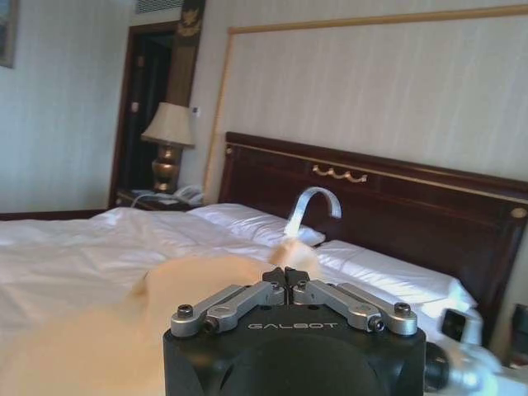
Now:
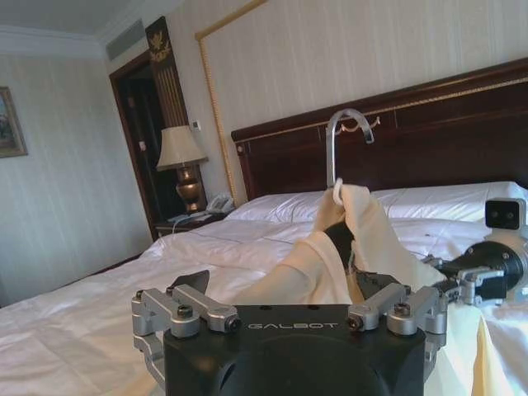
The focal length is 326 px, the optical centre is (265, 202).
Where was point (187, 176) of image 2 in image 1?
[168, 156]
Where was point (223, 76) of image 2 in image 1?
[239, 77]
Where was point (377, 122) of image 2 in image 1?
[363, 179]
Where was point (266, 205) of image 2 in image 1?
[233, 214]
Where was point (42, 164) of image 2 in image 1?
[24, 84]
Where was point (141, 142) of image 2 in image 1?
[135, 103]
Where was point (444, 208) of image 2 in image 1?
[392, 281]
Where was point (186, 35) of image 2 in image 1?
[220, 24]
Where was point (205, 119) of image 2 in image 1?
[207, 109]
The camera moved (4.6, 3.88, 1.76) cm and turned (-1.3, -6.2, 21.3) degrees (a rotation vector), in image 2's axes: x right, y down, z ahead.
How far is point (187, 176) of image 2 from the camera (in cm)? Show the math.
Same point in image 1: (168, 156)
Lens distortion: small
Without the rotation = (168, 156) rotated by (1.3, 6.2, -21.3) degrees = (193, 181)
Shift in x = 193 − 187 = 6 px, too small to triangulate
Depth ≈ 275.9 cm
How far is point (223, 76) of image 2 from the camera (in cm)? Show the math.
Same point in image 1: (239, 77)
Lens distortion: small
Without the rotation = (239, 77) rotated by (1.3, 6.2, -21.3) degrees = (229, 81)
Shift in x = 229 − 223 = 6 px, too small to triangulate
Depth ≈ 253.2 cm
